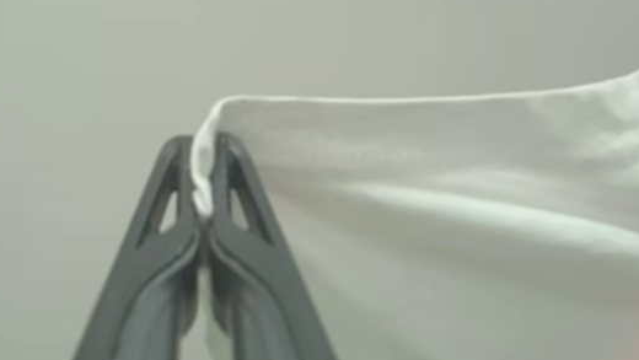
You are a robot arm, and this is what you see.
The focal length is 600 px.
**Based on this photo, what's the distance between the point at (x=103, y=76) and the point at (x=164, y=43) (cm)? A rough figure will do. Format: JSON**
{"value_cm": 7}

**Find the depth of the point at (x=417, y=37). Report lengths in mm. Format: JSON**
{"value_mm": 640}

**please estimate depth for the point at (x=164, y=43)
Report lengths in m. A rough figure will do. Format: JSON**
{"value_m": 0.55}

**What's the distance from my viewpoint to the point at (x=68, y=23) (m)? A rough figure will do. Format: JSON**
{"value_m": 0.51}

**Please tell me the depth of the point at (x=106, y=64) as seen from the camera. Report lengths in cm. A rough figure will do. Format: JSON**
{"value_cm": 54}

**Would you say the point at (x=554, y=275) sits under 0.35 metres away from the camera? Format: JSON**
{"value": true}

